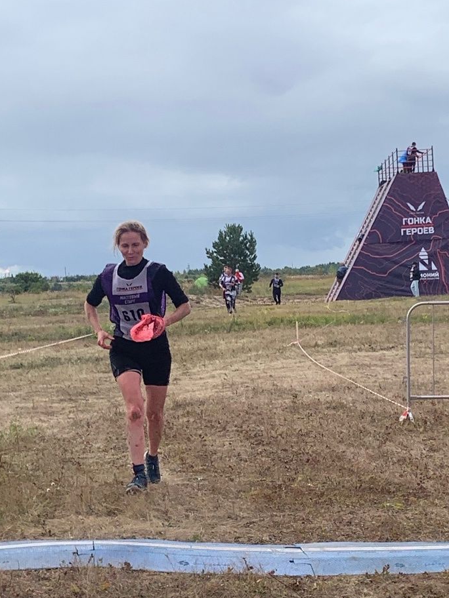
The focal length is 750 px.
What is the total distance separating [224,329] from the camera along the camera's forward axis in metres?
19.0

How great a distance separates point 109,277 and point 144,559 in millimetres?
2113

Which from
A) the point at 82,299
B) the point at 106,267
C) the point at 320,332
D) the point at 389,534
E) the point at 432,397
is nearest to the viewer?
the point at 389,534

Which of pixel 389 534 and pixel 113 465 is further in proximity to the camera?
pixel 113 465

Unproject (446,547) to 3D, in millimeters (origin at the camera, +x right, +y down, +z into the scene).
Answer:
(1197, 1339, 4074)

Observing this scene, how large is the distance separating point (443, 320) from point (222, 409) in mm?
11858

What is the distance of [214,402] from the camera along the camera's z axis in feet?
28.3

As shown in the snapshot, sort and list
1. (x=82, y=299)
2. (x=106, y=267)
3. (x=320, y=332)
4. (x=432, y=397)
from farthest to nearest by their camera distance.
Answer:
(x=82, y=299) → (x=320, y=332) → (x=432, y=397) → (x=106, y=267)

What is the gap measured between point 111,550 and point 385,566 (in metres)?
1.41

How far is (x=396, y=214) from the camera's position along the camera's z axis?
35712 millimetres

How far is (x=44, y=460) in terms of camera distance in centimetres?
601

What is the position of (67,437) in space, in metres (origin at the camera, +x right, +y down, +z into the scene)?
(-1.49, 1.31, 7.09)

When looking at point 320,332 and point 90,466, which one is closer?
point 90,466

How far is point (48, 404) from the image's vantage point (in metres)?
9.07

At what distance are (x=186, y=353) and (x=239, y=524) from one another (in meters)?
9.52

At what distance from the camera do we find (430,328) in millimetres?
16378

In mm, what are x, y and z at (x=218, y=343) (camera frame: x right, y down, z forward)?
(-127, 903, 15365)

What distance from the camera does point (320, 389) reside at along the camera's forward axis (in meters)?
9.39

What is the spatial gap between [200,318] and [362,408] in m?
15.9

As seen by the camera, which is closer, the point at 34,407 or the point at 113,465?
the point at 113,465

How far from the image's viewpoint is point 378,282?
118 ft

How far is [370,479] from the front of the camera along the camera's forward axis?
5.42 m

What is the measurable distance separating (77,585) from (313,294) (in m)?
41.4
